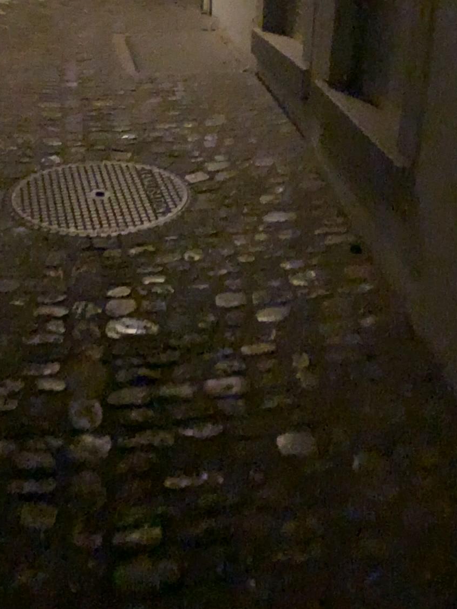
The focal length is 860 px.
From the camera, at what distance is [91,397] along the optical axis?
6.96 feet

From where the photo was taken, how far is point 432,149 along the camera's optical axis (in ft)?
7.36

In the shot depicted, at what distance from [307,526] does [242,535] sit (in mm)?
131

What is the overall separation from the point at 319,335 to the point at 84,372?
0.65 meters

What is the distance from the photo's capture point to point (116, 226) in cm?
301

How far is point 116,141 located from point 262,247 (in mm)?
1207

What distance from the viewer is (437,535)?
1752 millimetres

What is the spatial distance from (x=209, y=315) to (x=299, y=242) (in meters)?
0.56

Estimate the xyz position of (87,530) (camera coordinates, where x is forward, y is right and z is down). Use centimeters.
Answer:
(173, -28, 45)

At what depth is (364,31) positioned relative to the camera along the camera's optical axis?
312cm

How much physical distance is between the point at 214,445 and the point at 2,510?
49cm

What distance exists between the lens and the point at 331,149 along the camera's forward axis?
3392mm

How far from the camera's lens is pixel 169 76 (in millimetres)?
4615

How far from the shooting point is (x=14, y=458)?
1.90 m

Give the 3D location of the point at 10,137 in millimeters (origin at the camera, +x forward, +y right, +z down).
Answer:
(3730, -967, -742)

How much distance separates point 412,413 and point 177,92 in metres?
2.75

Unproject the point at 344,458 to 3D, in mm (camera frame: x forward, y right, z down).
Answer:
(1942, 252, 334)

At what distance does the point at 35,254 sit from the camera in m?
2.78
